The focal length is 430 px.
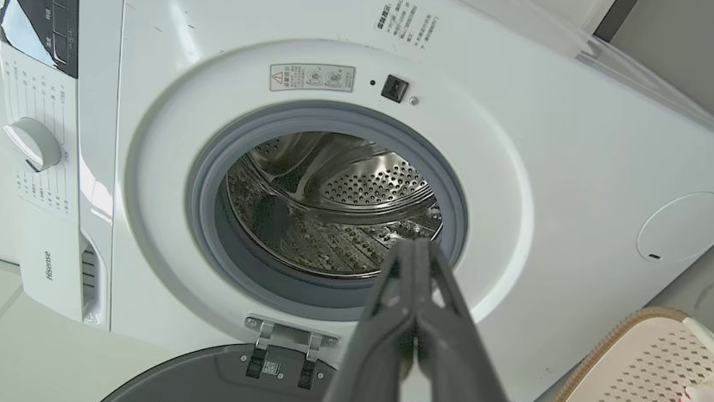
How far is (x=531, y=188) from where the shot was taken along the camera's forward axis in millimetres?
461

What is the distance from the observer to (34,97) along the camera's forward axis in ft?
1.512

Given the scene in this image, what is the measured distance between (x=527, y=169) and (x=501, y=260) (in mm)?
150

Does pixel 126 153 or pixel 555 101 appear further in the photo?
pixel 126 153

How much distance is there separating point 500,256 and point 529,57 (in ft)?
0.856

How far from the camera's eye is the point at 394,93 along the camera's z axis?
434 mm

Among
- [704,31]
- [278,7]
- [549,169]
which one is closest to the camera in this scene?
[278,7]

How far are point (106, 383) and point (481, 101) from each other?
1.290 m

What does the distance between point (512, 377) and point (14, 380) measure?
1.288 metres

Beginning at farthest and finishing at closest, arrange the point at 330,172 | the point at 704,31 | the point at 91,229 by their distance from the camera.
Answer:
the point at 330,172 → the point at 704,31 → the point at 91,229

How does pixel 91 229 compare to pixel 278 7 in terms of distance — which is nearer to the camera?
pixel 278 7

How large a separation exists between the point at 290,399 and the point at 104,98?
43.3 cm

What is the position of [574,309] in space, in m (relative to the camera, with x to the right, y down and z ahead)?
(0.311, 0.155, 0.574)

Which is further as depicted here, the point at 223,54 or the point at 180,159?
the point at 180,159

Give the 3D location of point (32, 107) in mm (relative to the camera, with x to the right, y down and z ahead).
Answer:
(-328, -94, 469)

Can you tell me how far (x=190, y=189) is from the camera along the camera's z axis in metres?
0.521

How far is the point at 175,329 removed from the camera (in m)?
0.652

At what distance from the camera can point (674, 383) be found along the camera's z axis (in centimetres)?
47.4

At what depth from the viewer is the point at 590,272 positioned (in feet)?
1.742

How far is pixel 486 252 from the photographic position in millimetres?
541

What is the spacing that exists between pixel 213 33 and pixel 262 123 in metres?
0.097

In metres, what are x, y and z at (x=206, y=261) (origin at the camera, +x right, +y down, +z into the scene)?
(-0.201, 0.082, 0.593)

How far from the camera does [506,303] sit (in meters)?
0.571
